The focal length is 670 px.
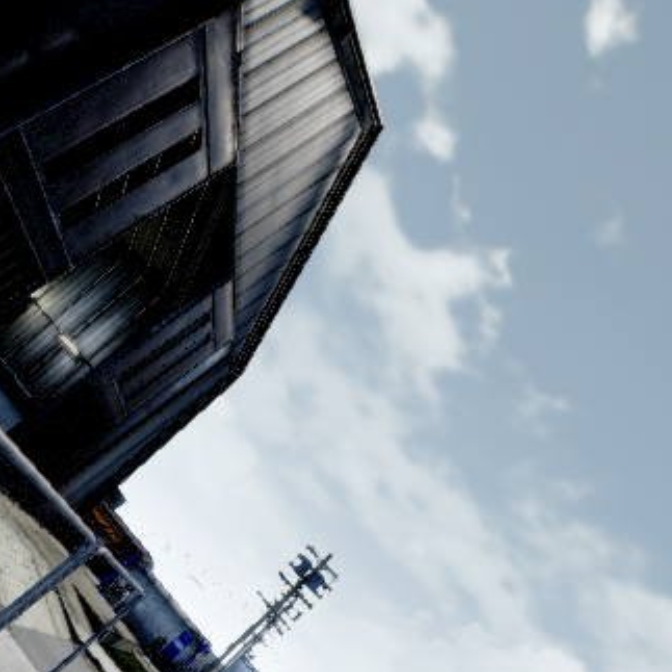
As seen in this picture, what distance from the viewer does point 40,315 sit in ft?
105

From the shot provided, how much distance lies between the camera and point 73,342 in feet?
103

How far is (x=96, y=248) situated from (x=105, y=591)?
21.2 metres

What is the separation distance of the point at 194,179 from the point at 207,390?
557 inches

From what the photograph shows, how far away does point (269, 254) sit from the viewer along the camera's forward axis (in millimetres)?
24819

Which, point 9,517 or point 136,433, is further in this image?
point 136,433

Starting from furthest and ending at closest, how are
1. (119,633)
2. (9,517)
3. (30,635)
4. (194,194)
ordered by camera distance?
(194,194) → (119,633) → (9,517) → (30,635)

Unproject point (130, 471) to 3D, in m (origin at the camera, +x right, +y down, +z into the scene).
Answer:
(-9.60, 6.28, 29.36)

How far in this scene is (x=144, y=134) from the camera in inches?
593

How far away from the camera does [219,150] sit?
1767 cm

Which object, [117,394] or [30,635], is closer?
[30,635]

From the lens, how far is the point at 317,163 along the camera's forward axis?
22.6 meters

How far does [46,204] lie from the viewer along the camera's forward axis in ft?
46.5

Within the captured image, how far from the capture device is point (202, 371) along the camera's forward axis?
28.0 m

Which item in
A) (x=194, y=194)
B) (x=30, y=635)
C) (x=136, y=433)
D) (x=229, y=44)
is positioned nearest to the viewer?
(x=30, y=635)

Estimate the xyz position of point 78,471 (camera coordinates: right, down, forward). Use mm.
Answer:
(-10343, 5414, 25168)

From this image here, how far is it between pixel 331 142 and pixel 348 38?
14.6 ft

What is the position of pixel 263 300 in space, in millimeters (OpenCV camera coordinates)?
(-3168, -1337, 27484)

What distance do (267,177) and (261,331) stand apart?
982cm

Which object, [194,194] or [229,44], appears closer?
[229,44]

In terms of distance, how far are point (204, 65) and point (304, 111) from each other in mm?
5186

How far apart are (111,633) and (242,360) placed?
13385mm

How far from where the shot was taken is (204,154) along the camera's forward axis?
1731 cm
